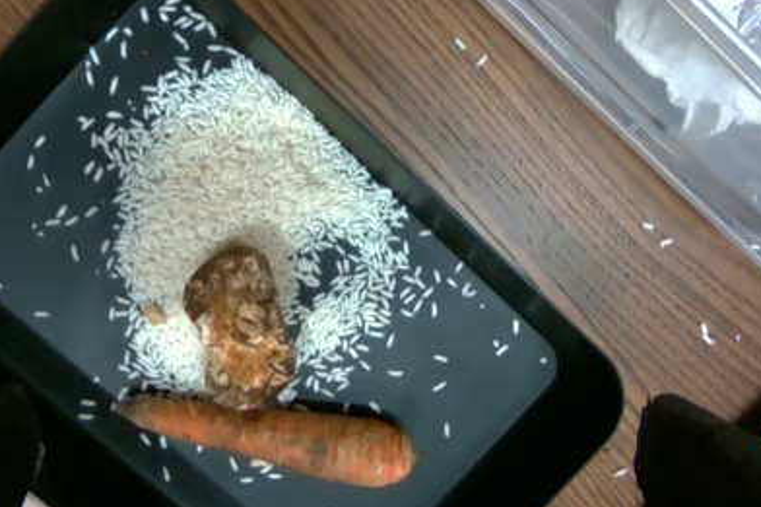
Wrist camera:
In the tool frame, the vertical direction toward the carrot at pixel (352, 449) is down.
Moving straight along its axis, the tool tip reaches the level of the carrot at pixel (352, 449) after 11.5 centimetres.
